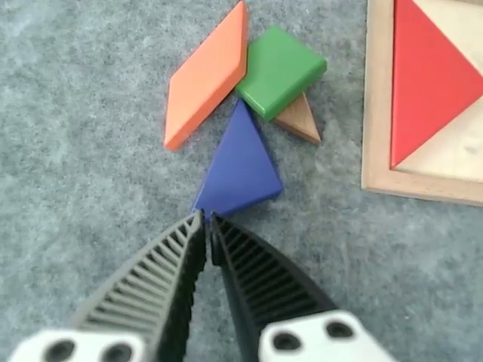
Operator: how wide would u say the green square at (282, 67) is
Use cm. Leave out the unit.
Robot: 3.5
